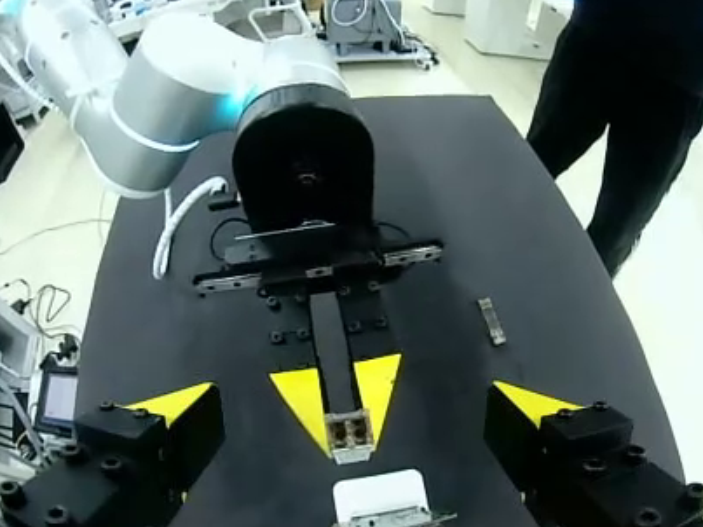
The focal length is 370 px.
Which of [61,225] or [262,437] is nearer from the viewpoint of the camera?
[262,437]

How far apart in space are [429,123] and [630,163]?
551 mm

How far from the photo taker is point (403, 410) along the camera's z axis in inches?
12.78

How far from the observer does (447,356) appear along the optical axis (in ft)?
1.16

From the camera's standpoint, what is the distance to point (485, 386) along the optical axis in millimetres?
333

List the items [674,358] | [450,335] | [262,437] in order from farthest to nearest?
1. [674,358]
2. [450,335]
3. [262,437]

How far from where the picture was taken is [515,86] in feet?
7.36

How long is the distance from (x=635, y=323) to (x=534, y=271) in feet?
3.91

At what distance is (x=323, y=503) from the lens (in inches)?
10.87

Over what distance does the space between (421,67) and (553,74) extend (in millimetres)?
1766

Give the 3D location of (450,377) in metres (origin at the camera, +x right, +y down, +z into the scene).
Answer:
(0.097, 0.113, 0.342)

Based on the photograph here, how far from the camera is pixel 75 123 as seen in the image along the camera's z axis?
0.902 feet

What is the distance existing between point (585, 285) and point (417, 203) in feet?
0.80

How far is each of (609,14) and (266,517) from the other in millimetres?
979

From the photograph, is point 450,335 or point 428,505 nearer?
point 428,505

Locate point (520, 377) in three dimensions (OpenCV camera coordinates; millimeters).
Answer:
(171, 117, 335)

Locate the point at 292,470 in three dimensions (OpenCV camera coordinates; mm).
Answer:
(-55, 187, 294)

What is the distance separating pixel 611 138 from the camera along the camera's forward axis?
0.72m

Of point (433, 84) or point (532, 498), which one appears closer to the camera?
point (532, 498)

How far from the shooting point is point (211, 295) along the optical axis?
401mm

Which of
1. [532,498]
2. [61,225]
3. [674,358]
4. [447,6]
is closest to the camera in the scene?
[532,498]

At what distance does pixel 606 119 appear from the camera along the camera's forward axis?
704 mm

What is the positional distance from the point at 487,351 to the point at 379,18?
7.632ft
